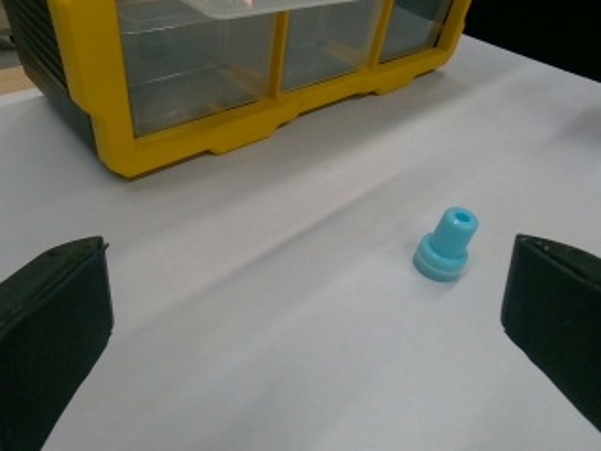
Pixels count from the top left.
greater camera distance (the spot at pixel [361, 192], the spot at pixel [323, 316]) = the spot at pixel [361, 192]
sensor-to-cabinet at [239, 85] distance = 28.2 centimetres
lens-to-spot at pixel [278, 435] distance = 15.8 centimetres
